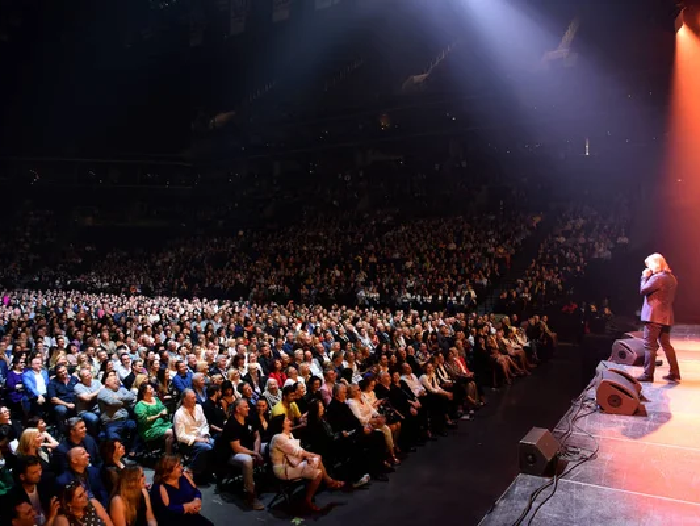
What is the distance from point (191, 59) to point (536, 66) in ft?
60.7

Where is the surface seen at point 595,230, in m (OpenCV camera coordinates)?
(7.77, -1.02, 17.29)

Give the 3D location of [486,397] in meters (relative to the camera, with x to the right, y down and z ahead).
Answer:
(2.24, 2.20, 8.99)

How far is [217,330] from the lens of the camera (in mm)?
11219

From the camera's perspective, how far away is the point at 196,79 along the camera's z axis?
33.1 metres

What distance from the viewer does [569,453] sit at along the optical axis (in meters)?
4.02

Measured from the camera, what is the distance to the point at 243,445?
5218mm

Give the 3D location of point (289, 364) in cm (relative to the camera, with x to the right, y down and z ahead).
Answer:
(-86, 146, 795)

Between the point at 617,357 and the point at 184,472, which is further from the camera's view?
the point at 617,357

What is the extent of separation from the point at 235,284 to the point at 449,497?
16.3 metres

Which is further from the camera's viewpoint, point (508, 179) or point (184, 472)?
point (508, 179)

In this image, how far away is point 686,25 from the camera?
9835mm

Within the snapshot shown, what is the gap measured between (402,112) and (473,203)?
312 inches

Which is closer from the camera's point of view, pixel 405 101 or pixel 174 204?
pixel 405 101

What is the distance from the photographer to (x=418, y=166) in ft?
95.0

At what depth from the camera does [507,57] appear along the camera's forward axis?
24813 mm

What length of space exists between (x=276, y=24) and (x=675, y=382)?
2673 cm

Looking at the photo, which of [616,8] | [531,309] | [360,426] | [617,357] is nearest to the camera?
[360,426]

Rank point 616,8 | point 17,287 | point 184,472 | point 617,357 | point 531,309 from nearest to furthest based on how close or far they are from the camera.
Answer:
point 184,472 < point 617,357 < point 531,309 < point 616,8 < point 17,287

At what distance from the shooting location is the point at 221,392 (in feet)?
19.7

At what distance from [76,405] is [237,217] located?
25453 mm

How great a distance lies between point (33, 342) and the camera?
9.84 m

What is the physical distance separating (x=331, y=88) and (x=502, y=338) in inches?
991
